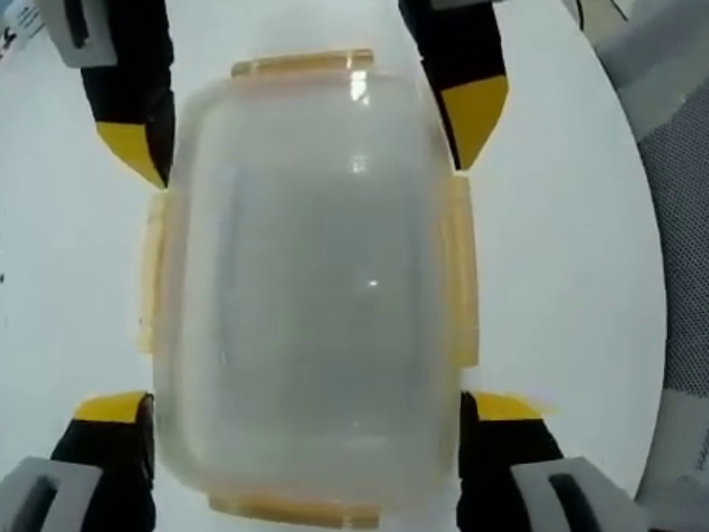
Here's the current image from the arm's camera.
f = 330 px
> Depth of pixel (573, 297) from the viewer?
It's about 16.7 cm away.
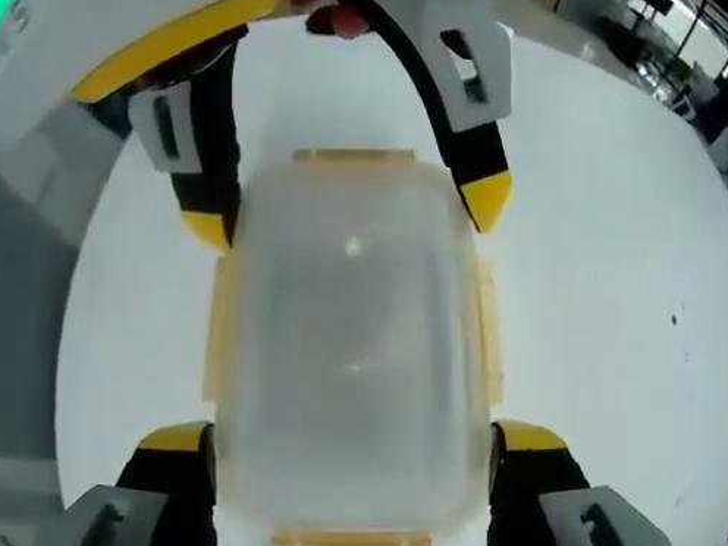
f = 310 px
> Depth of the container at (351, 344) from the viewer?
It's about 13.4 cm away.
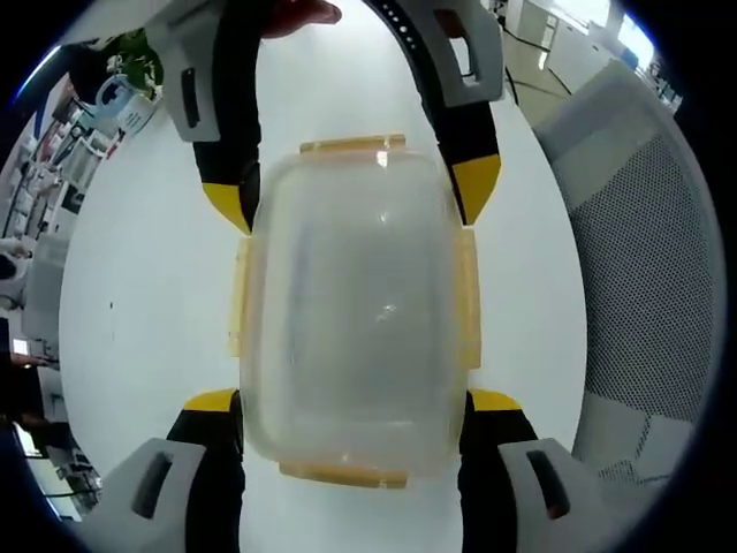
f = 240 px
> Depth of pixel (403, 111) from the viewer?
It's about 21.8 cm away.
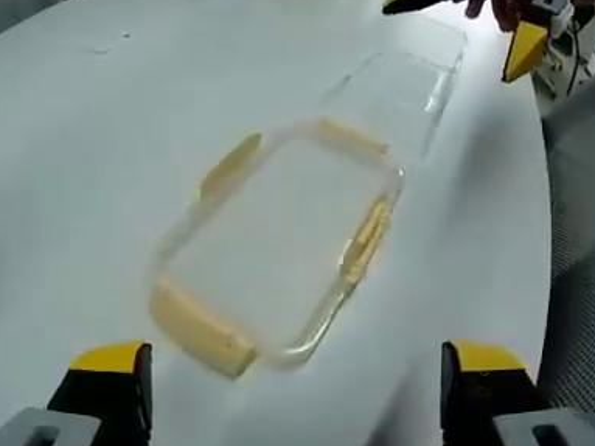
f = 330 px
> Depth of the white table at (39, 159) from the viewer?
It's about 23.5 cm away.
